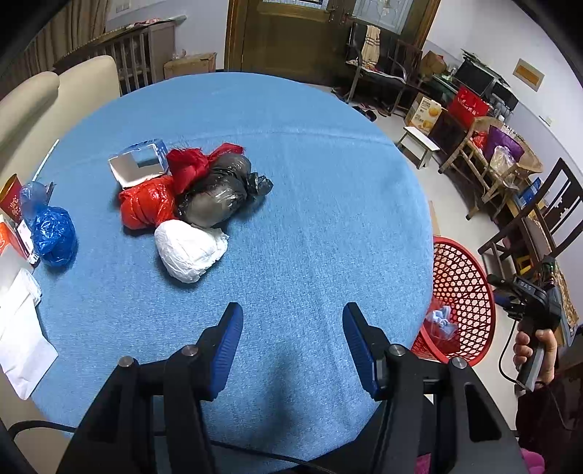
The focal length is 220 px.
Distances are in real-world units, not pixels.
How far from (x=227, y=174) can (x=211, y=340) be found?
0.17 meters

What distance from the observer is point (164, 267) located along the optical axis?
7.76 inches

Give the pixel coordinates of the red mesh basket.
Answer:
(463, 291)

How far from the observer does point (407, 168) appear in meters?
0.35

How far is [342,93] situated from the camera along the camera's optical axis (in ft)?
6.53

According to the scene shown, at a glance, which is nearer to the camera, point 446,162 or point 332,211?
point 332,211

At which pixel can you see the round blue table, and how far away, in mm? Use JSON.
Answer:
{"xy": [310, 182], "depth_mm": 285}

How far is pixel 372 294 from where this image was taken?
0.22 m

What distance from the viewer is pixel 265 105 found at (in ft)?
1.28

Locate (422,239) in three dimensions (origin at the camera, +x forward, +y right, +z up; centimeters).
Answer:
(26.9, 18.2, 1.6)

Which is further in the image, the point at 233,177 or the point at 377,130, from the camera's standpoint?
the point at 377,130

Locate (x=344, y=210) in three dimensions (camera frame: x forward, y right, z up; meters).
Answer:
(0.269, 0.067, 0.050)

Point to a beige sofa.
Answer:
(54,95)

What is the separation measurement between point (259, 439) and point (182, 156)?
260mm

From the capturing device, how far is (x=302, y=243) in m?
0.24

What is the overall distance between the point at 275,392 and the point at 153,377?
126 millimetres

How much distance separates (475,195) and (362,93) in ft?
5.90

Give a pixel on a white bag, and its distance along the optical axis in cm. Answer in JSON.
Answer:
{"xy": [190, 251], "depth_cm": 17.3}

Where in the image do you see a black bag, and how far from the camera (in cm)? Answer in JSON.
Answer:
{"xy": [218, 190], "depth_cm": 18.8}

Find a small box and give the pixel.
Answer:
(140, 164)

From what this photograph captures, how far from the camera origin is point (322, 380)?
0.17m

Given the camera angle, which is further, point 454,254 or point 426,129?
point 426,129

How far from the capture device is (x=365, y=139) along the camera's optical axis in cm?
37.8
